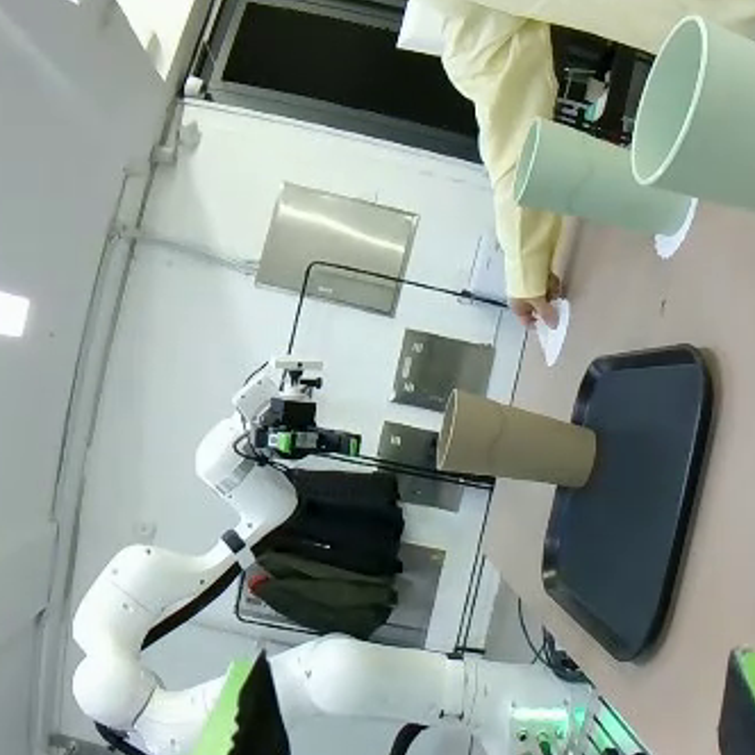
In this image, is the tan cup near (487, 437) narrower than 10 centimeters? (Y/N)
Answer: Y
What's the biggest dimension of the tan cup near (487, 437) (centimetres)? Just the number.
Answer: 16.2
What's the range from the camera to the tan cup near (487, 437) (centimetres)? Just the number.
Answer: 83.0
